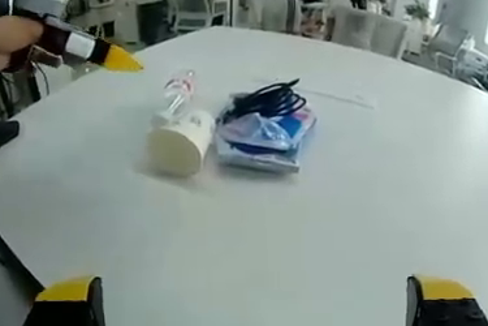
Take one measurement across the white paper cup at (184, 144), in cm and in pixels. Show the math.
True size: about 7.8 cm
Edge pixels: (147, 144), (210, 144)
Apparent size = 210 - 147 = 63 px
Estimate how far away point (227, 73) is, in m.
0.642
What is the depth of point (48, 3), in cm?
19.3
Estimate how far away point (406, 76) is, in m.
0.781
